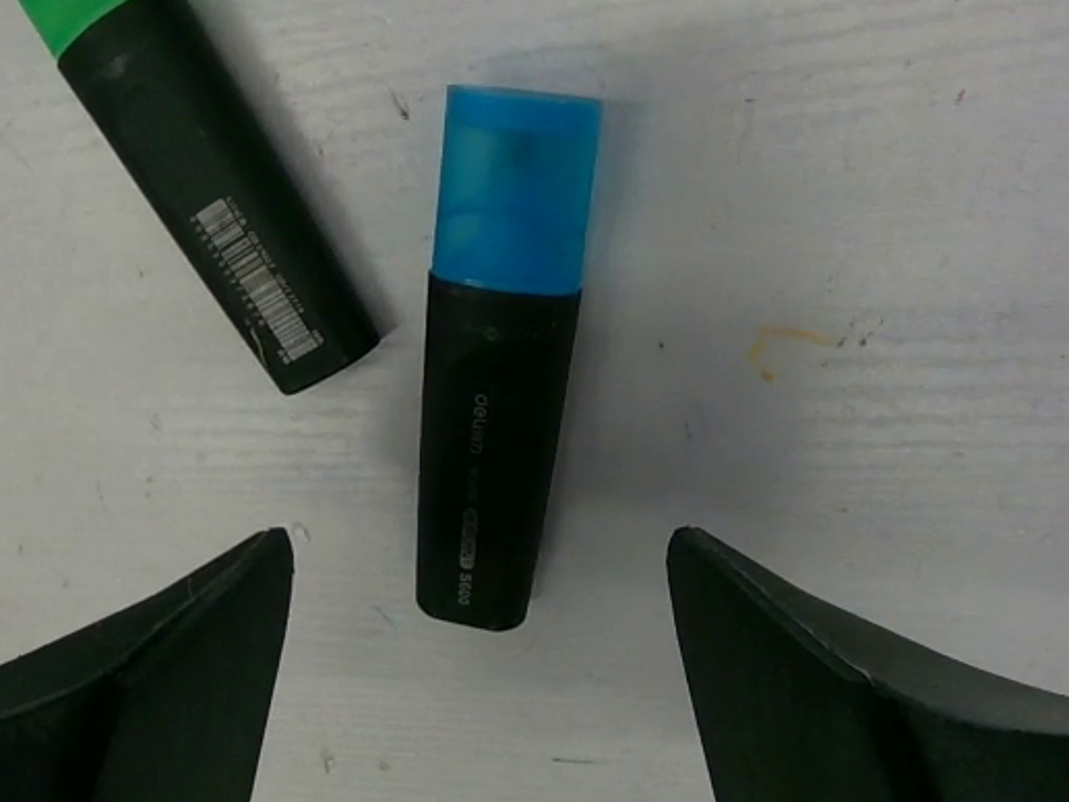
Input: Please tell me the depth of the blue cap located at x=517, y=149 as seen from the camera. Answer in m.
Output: The camera is separated from the blue cap located at x=517, y=149 by 0.129 metres.
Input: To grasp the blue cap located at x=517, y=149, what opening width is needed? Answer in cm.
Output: From the image, the width of the blue cap located at x=517, y=149 is estimated at 2.5 centimetres.
